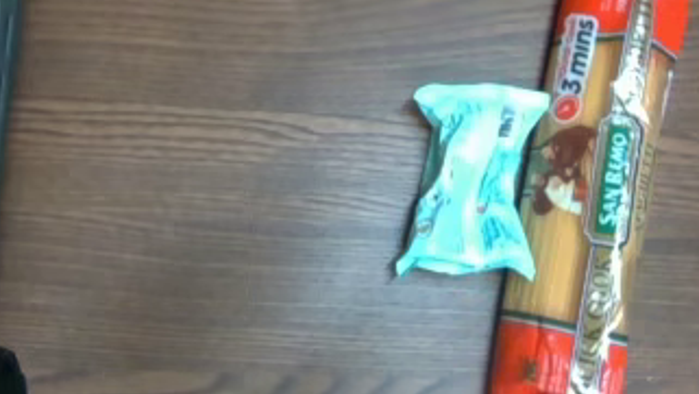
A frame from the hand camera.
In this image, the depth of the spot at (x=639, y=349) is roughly 445 mm.
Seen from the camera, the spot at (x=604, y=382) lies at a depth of 388 mm.
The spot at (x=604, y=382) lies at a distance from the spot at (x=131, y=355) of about 273 mm.
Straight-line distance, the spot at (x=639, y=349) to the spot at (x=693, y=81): 186 mm.
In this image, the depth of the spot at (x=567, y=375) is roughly 392 mm.
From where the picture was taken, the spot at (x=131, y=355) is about 438 mm away.
